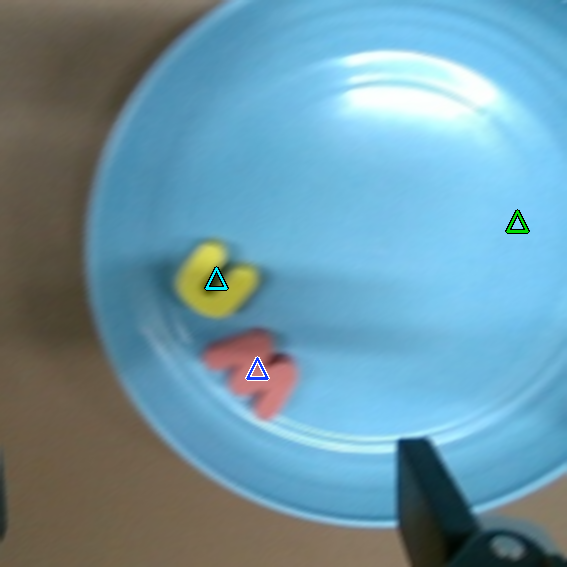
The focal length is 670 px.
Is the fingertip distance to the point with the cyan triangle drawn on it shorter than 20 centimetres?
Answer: yes
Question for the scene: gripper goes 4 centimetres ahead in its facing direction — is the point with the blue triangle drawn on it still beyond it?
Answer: yes
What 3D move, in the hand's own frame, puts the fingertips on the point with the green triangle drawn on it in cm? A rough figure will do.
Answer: right: 11 centimetres, then up: 5 centimetres, then forward: 7 centimetres
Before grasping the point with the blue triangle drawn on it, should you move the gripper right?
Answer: yes
